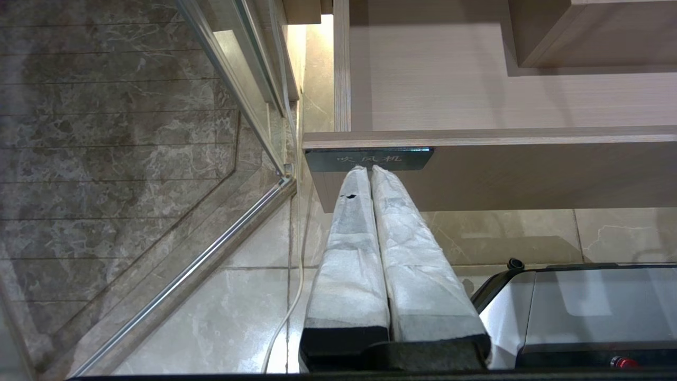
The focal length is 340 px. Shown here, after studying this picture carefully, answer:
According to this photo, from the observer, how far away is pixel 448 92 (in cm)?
46.4

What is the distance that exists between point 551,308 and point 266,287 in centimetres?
44.2

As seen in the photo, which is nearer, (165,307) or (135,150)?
(165,307)

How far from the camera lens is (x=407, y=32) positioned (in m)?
0.488

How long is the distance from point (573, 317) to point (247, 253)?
19.96 inches

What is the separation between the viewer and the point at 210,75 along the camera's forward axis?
72.1 centimetres

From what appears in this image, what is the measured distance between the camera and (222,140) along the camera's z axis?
0.685 metres

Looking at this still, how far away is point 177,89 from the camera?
714 millimetres

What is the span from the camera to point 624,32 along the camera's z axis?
16.34 inches

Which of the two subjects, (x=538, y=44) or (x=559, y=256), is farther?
(x=559, y=256)

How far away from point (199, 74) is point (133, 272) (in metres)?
0.412

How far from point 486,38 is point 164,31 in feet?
2.138

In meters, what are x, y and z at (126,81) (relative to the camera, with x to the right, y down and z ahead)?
(-0.437, -0.233, 0.719)

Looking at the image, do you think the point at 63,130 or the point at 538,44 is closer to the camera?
the point at 538,44

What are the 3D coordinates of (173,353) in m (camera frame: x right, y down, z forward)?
(-0.281, 0.276, 0.592)

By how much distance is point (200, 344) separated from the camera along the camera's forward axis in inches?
23.48

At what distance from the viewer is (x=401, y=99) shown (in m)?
0.462
